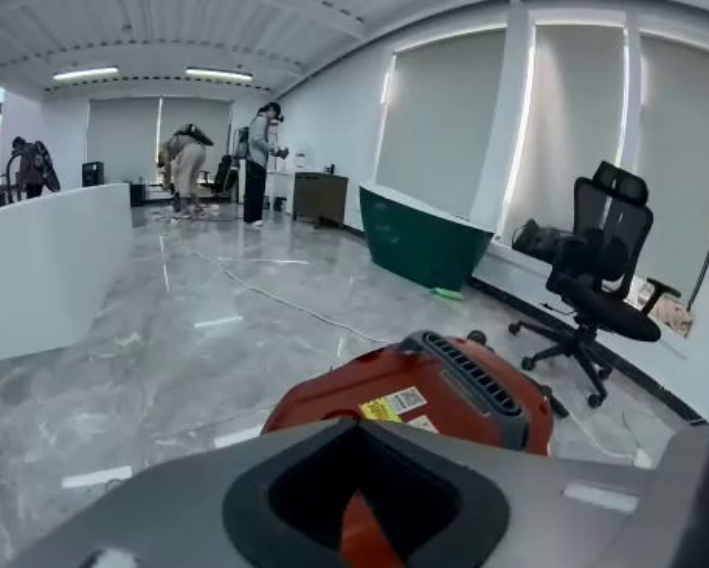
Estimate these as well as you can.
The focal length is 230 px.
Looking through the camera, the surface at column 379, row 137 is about 286.4 centimeters away.
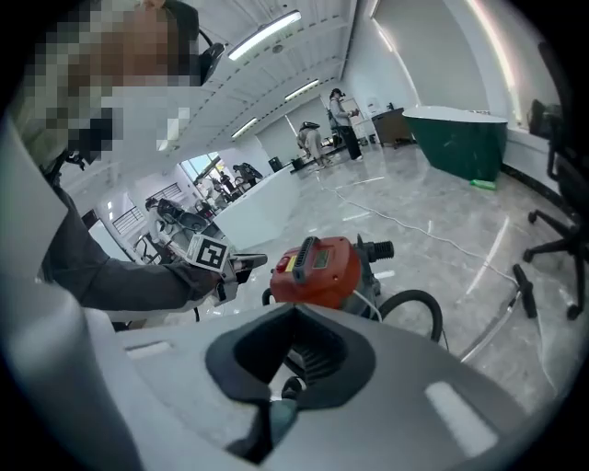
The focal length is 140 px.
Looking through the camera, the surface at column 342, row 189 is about 181.3 centimeters away.
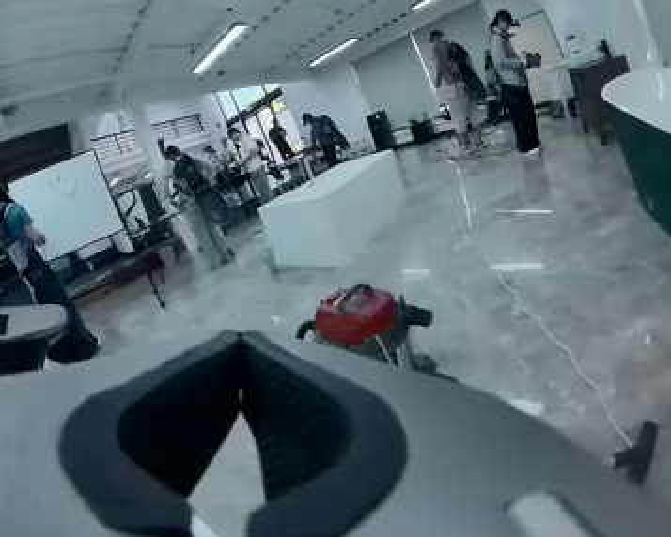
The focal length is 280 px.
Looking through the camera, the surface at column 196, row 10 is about 204.1 centimeters away.
